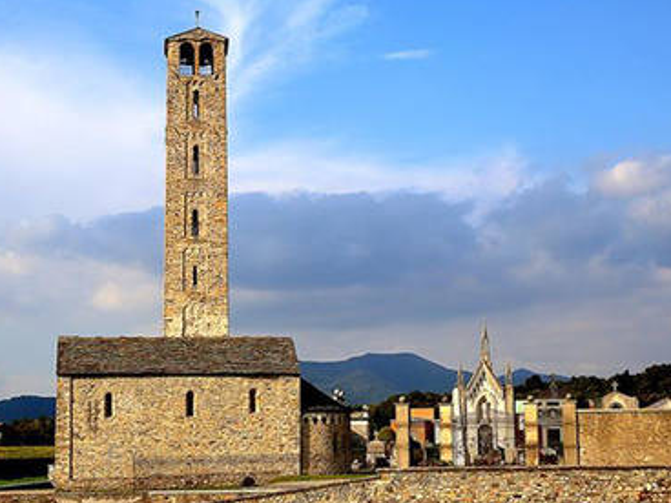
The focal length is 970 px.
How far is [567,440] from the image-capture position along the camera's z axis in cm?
2587

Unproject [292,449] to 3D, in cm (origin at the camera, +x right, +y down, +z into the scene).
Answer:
(-171, 785, 3831)

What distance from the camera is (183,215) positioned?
47648 millimetres

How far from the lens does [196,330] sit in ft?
153

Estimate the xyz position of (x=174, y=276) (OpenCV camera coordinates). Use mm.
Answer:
(-7904, 1207, 47088)

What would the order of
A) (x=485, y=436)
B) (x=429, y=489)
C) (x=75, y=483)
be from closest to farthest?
(x=429, y=489) → (x=75, y=483) → (x=485, y=436)

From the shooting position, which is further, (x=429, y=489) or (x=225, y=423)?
(x=225, y=423)

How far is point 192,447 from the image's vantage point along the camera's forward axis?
37.6m

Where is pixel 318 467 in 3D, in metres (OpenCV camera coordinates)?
(-0.71, 8.76, 39.17)

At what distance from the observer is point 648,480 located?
21835 millimetres

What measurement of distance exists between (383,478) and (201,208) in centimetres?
2675

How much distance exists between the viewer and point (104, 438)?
3729 centimetres

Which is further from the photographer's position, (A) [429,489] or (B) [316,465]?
(B) [316,465]

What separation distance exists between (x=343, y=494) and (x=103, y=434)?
645 inches

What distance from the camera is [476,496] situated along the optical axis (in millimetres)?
22718

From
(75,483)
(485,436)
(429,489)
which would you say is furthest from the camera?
(485,436)

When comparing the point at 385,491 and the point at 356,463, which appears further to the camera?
the point at 356,463

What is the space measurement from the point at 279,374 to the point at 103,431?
288 inches

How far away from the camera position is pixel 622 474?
22006 millimetres

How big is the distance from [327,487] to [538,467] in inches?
203

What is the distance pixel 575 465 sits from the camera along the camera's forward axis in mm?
23476

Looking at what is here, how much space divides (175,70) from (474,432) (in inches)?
909

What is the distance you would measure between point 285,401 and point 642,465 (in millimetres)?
17657
